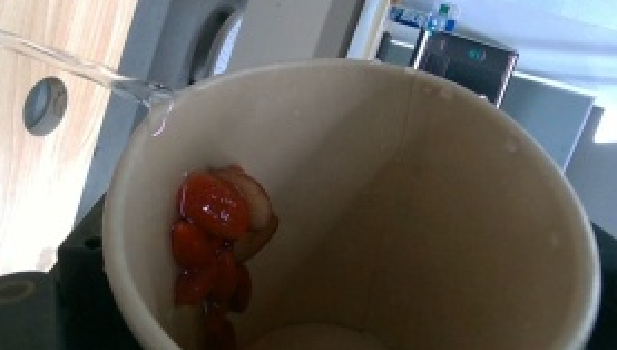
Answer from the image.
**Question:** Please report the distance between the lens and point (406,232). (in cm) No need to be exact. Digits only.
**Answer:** 12

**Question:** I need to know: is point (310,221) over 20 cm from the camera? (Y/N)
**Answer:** N

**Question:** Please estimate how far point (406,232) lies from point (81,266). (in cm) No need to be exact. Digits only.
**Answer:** 8

